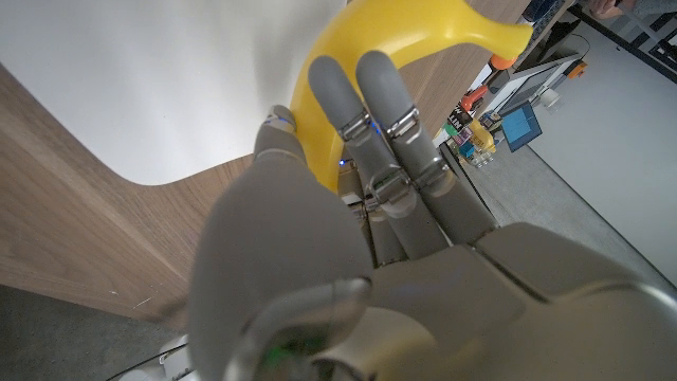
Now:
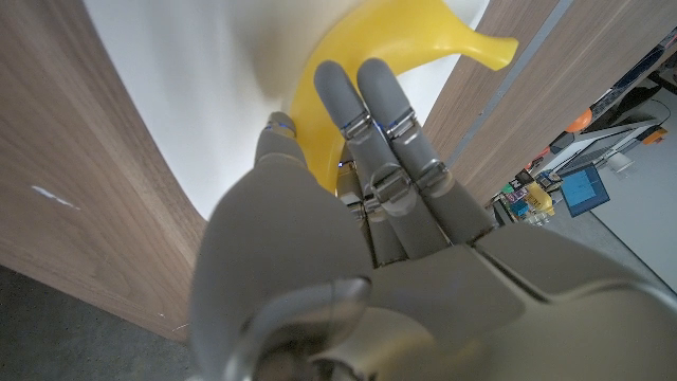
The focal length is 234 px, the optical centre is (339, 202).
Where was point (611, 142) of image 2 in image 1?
[542, 78]
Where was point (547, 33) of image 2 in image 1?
out of view
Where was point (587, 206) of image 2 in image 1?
[524, 141]
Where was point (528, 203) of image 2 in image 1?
[474, 144]
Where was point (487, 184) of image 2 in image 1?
[425, 124]
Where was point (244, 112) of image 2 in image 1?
[129, 49]
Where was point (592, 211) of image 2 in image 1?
[529, 144]
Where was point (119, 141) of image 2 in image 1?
out of view
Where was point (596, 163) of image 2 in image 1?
[531, 101]
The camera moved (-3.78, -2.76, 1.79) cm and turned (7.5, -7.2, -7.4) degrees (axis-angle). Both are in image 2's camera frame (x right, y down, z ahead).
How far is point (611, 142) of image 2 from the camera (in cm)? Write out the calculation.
In image 1: (542, 78)
Lens distortion: small, but non-square pixels can throw off triangulation
Depth by eye: about 126.9 cm
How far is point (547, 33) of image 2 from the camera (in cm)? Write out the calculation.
In image 1: out of view, so can't triangulate
Depth by eye: about 22.3 cm
